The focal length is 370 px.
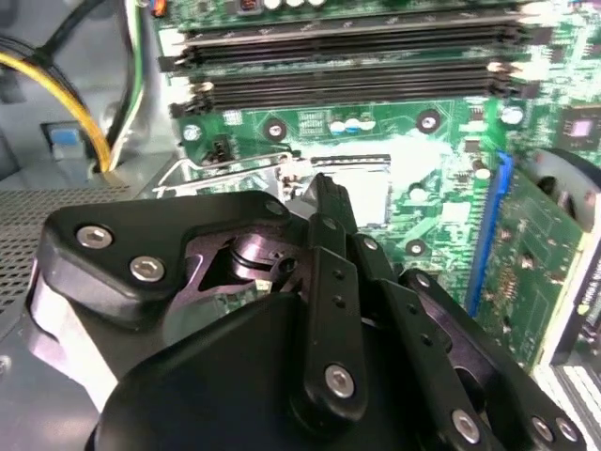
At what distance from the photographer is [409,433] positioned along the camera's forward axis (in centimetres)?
6.8

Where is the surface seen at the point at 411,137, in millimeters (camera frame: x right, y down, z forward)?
(56, -43, 184)

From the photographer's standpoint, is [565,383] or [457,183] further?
[565,383]

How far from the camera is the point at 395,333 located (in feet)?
0.284

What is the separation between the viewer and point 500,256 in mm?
189

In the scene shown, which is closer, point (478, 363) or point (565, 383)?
point (478, 363)

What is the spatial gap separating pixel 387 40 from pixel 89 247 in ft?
0.472

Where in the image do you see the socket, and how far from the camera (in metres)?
[371,184], 0.194 metres

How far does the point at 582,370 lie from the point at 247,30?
28.4 centimetres

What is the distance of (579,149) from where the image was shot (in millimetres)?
180

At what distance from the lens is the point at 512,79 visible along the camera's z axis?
0.154 meters

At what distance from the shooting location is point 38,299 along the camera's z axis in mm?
73

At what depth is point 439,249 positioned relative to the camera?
21.9 cm

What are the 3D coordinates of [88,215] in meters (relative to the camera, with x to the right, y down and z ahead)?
(-0.043, -0.002, 0.075)

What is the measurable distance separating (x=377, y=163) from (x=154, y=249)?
13.7cm

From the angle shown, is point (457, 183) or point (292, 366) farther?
point (457, 183)

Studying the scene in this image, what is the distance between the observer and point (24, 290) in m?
0.112

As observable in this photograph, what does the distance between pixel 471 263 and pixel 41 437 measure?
21.6 centimetres
